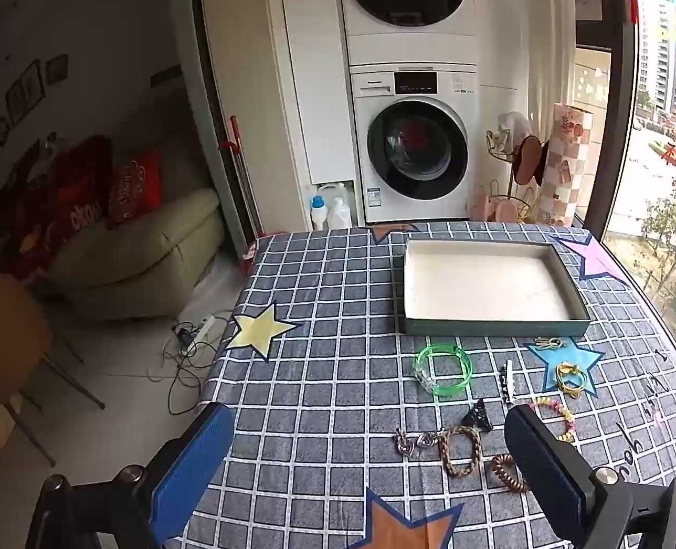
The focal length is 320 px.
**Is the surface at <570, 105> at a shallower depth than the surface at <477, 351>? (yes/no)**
No.

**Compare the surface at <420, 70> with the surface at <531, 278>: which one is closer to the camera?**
The surface at <531, 278>.

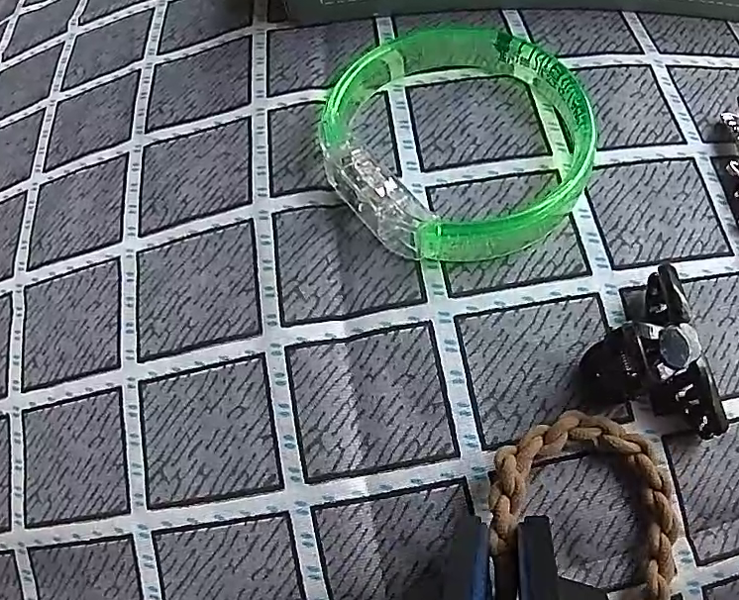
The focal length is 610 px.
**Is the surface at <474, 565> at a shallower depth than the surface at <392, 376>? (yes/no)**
Yes.

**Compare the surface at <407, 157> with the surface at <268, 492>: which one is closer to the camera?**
The surface at <268, 492>.

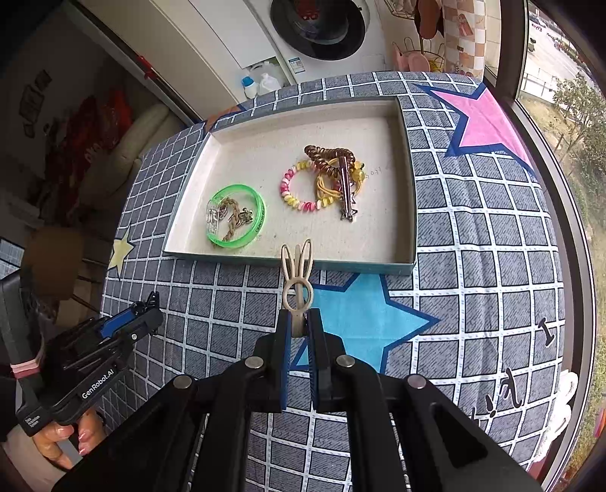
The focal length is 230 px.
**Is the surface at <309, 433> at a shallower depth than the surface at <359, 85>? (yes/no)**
Yes.

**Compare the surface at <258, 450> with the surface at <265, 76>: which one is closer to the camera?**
The surface at <258, 450>.

